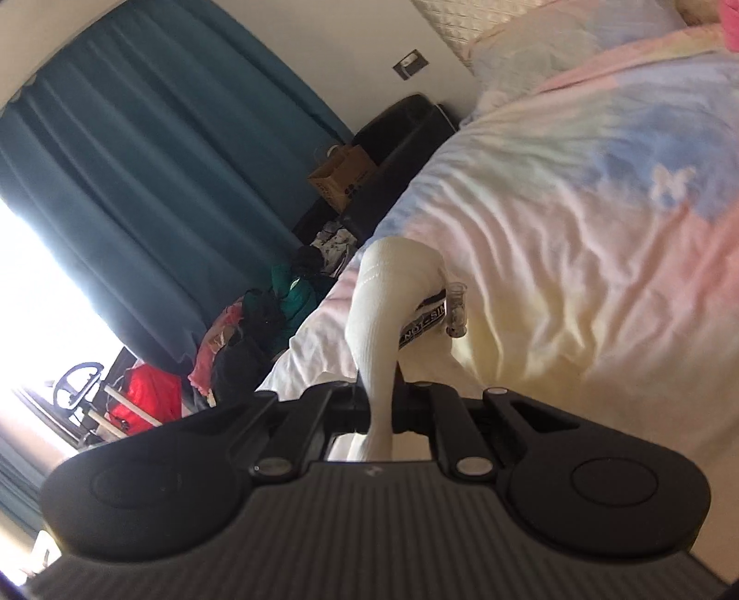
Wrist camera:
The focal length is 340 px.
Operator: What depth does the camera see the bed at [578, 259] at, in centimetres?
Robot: 32.0 cm
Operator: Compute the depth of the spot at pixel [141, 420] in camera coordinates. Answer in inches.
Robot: 40.8 in
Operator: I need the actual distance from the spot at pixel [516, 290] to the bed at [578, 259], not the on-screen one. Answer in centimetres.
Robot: 7.8 cm
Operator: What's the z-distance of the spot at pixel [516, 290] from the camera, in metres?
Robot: 0.361 m
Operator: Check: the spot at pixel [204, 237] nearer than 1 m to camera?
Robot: no
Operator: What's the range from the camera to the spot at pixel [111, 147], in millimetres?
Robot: 1153 mm
